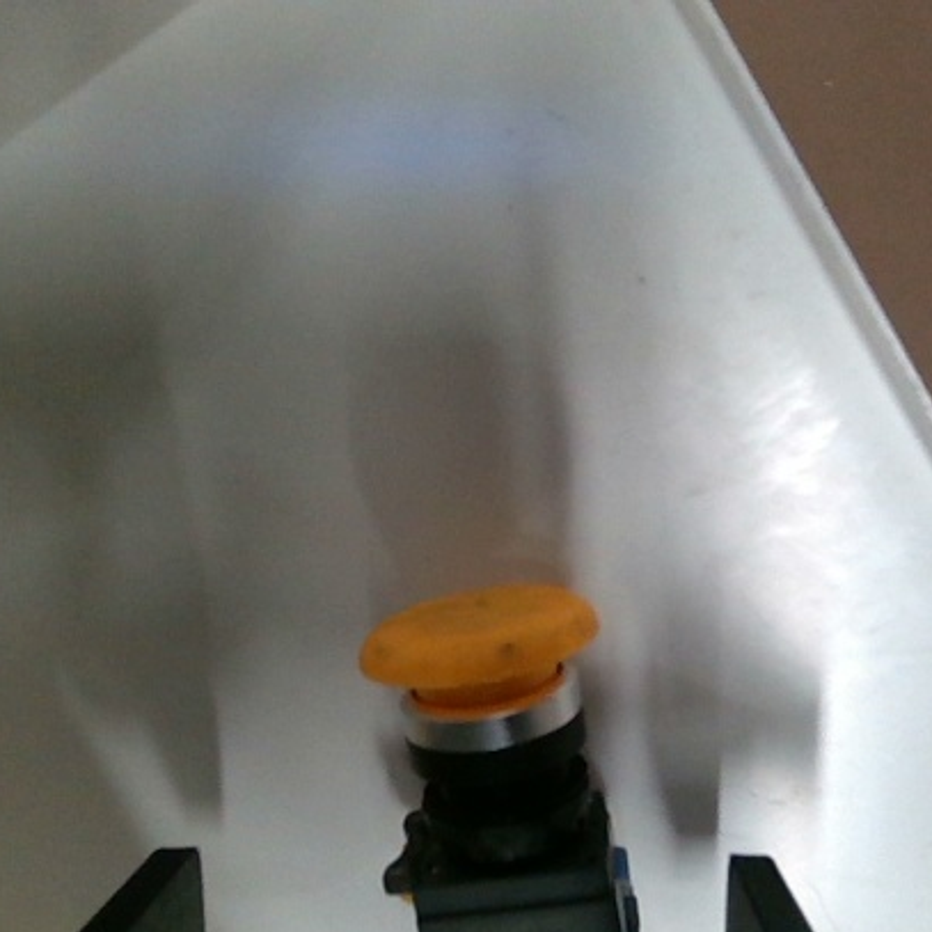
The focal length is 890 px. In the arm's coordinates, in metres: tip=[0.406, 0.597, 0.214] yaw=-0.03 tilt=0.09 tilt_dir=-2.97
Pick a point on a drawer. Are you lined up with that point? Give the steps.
Drawer: pixel (827, 573)
Spot straight below the gripper: (476, 875)
Error right in the picture: about 0.063 m
Error up in the picture: about 0.055 m
Picture right, in the arm's axes = (cos(yaw), sin(yaw)) = (cos(-0.03), sin(-0.03)) = (1.000, -0.030)
Picture up, in the arm's axes = (-sin(yaw), cos(yaw)) = (0.030, 1.000)
Move = error right * picture right + error up * picture up = 0.063 * (1.000, -0.030) + 0.055 * (0.030, 1.000) = (0.065, 0.053) m
Target = tip + move = (0.406, 0.597) + (0.065, 0.053) = (0.471, 0.650) m
Distance to move = sqrt(0.065^2 + 0.053^2) = 0.084 m
Lined up (within 0.02 m)? 0.084 >= 0.02, so no
